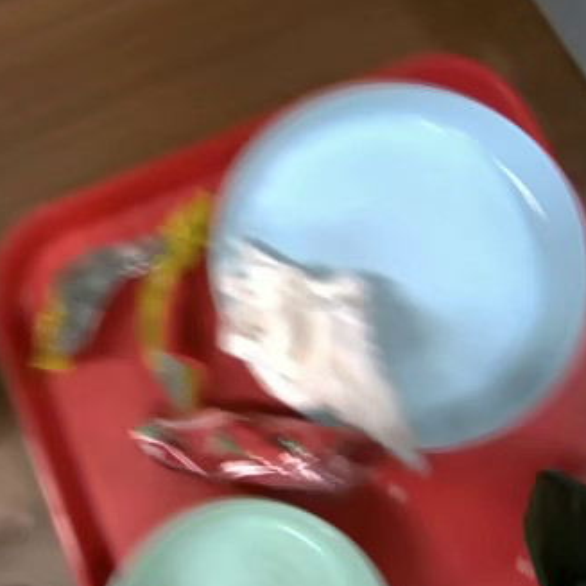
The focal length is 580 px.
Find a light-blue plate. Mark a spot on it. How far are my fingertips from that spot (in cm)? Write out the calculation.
Where the fingertips would meet: at (245, 497), depth ≈ 9.5 cm
Light-blue plate: at (389, 185), depth ≈ 30.7 cm
Forward = object depth - fingertip depth = 30.7 - 9.5 = 21.2 cm
Right of the fingertips ≈ 7.4 cm
Down from the fingertips ≈ -9.0 cm
Distance = √(forward² + right² + down²) = √(21.2² + 7.4² + (-9.0)²) = 24.2 cm
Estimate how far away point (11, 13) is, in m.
0.345
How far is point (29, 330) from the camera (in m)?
0.306
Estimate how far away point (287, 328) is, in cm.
24.3
